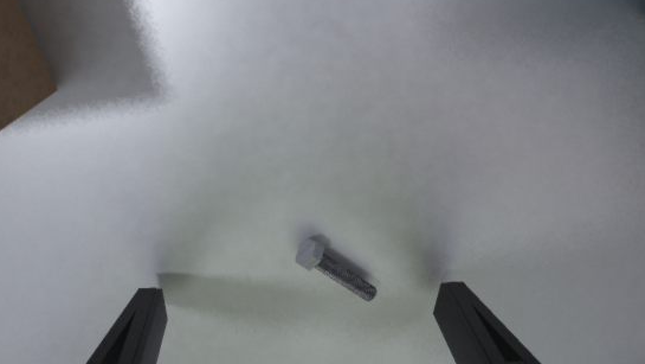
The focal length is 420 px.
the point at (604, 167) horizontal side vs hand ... right
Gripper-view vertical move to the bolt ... up
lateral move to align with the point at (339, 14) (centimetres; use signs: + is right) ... 0.6
